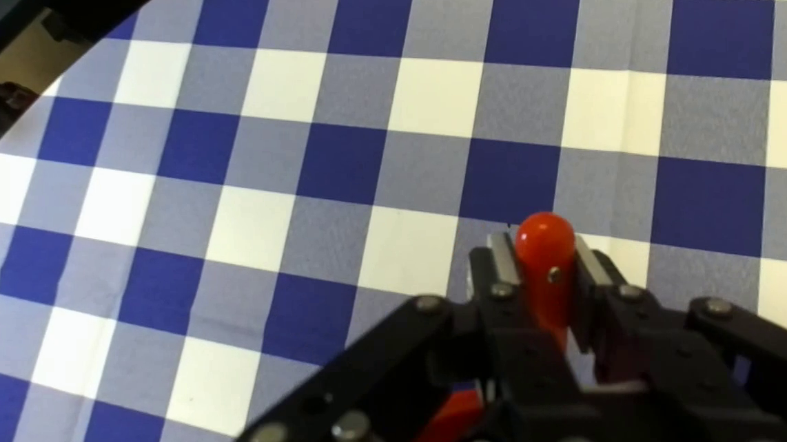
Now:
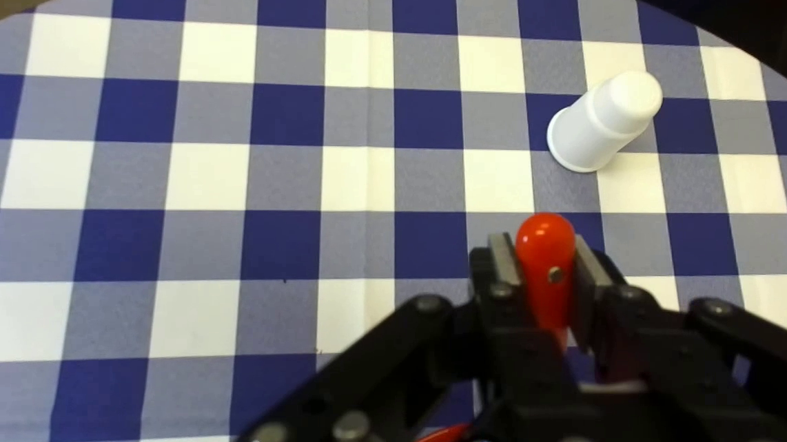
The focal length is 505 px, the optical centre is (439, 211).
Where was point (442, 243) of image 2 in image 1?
[722, 205]
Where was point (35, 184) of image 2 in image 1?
[272, 98]
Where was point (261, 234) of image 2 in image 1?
[487, 167]
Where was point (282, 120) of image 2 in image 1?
[523, 33]
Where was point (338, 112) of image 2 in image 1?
[595, 27]
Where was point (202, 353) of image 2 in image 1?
[410, 293]
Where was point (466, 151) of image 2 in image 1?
[776, 83]
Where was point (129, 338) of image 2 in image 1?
[340, 261]
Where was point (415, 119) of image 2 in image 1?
[701, 36]
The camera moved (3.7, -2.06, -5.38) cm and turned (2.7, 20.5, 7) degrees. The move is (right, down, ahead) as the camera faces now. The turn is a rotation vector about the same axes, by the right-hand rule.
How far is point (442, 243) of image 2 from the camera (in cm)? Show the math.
Same point in image 1: (722, 205)
Lens distortion: small
With the camera's turn undone = (722, 205) rotated by (-2.7, -20.5, -7) degrees = (516, 208)
Disparity in x = 516 − 442 = 74 px
Pixels from centre = 516 − 439 = 77 px
Depth = (focal length × move right − pixels from centre × move ahead) ÷ disparity = (505 × 3.7 − 77 × (-5.38)) ÷ 74 = (1868.5 − (-414.26)) ÷ 74 = 2282.76 ÷ 74 = 30.8 cm
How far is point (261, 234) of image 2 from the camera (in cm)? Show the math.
Same point in image 1: (487, 167)
Lens distortion: small
With the camera's turn undone = (487, 167) rotated by (-2.7, -20.5, -7) degrees = (299, 196)
Disparity in x = 299 − 261 = 38 px
Pixels from centre = 299 − 439 = -140 px
Depth = (focal length × move right − pixels from centre × move ahead) ÷ disparity = (505 × 3.7 − (-140) × (-5.38)) ÷ 38 = (1868.5 − 753.2) ÷ 38 = 1115.3 ÷ 38 = 29.3 cm
